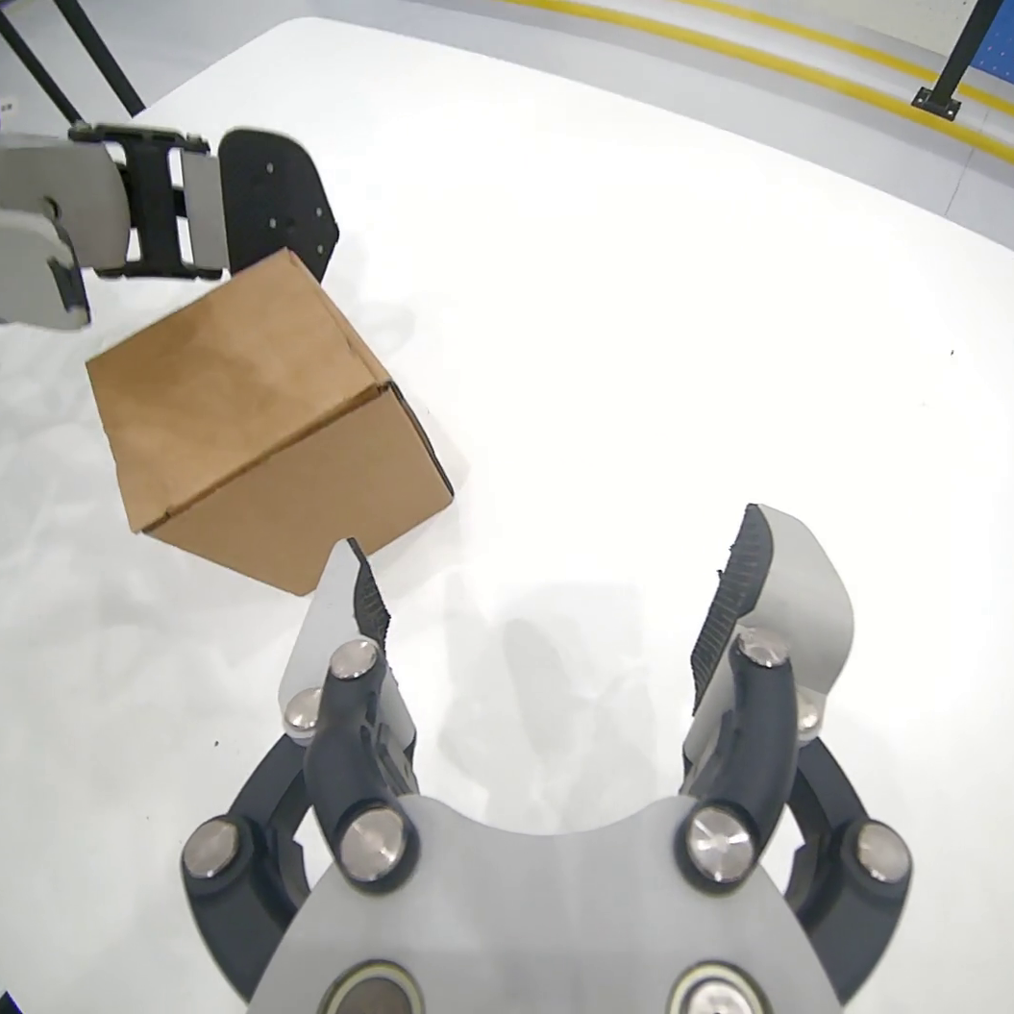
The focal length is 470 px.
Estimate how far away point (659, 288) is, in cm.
26.0
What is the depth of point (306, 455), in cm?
14.5
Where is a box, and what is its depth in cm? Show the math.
Location: (262, 438)
Edges: (128, 517), (384, 368)
Size in pixels = √((384 - 128)² + (517 - 368)²) = 296 px
Physical size ≈ 8.3 cm
Depth = focal length × physical size / size in pixels = 470 × 8.3 / 296 = 13.2 cm
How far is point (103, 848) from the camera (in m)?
0.173
